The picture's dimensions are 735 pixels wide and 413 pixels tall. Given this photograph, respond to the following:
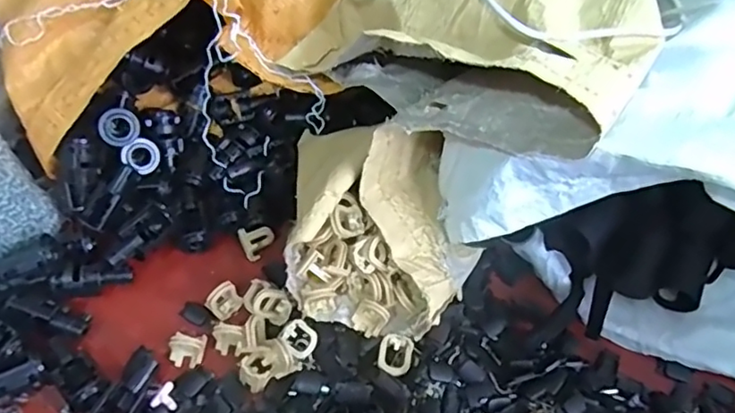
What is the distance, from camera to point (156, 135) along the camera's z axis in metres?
0.450

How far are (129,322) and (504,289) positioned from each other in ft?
0.896

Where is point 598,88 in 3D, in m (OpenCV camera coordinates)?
(0.115, -0.059, 0.289)

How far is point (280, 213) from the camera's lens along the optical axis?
0.435m

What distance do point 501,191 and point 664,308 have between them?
175 mm

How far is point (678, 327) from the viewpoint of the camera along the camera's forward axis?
412mm

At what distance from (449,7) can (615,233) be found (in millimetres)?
197

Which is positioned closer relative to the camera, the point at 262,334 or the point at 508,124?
the point at 508,124

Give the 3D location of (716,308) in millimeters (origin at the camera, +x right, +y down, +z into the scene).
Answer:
(253, 74, 419)

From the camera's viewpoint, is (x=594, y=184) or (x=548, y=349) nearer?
(x=594, y=184)

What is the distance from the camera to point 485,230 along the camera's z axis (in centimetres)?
36.7

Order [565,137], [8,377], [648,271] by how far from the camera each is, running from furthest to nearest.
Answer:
[648,271] > [8,377] > [565,137]

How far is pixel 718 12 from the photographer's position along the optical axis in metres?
0.338

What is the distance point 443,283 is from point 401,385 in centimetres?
7.2

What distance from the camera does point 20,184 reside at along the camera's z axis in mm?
407

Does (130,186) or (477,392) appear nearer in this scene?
(477,392)

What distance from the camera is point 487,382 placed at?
383 millimetres

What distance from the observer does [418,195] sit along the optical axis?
417 mm

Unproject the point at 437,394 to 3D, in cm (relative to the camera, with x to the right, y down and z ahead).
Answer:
(4.6, 12.2, 37.7)

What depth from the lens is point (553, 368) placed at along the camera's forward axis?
38.6 centimetres

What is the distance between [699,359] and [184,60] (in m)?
0.450

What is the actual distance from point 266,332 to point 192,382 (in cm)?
5.8

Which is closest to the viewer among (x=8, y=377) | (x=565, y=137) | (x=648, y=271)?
(x=565, y=137)
